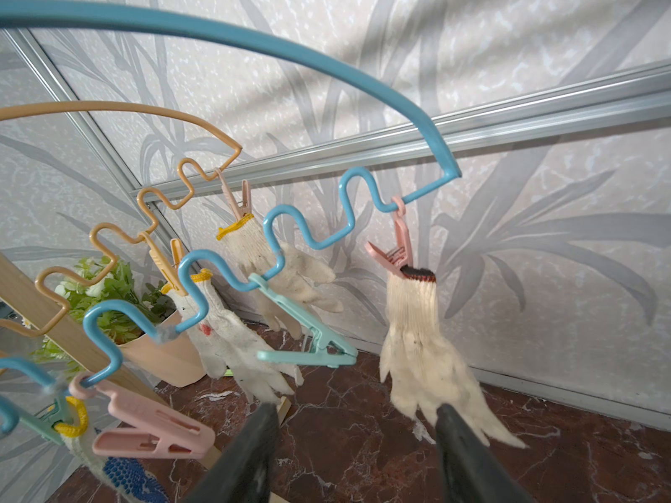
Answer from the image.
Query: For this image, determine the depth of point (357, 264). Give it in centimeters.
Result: 51.0 cm
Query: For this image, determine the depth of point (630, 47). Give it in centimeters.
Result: 20.1 cm
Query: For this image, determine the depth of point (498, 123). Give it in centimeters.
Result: 25.5 cm
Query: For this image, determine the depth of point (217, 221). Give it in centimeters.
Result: 66.6 cm
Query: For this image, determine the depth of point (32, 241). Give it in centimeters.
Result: 63.3 cm
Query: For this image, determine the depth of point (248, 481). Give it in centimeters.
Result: 7.1 cm
